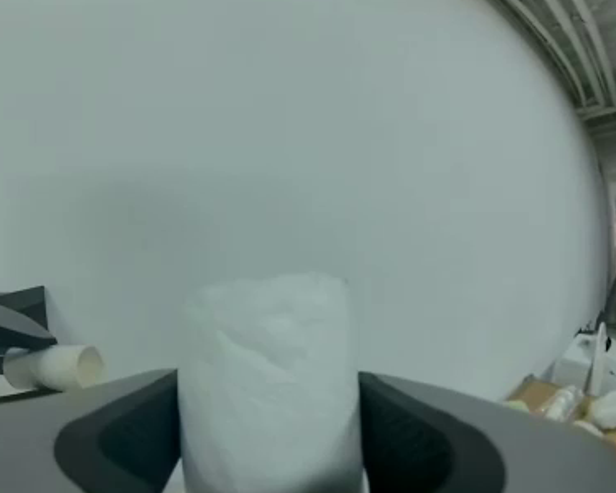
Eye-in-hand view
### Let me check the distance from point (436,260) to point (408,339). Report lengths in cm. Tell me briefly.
Point (436,260) and point (408,339) sit about 15.6 centimeters from each other.

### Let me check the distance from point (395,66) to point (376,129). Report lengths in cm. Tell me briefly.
Point (395,66) and point (376,129) sit about 16.9 centimeters from each other.

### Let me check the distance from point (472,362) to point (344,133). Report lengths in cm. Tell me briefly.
Point (472,362) and point (344,133) sit about 58.9 centimeters from each other.

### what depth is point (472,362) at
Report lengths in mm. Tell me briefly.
The distance from the camera to point (472,362) is 529 millimeters.

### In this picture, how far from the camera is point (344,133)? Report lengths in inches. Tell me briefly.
From where the picture was taken, point (344,133) is about 14.8 inches away.

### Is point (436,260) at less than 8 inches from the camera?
no

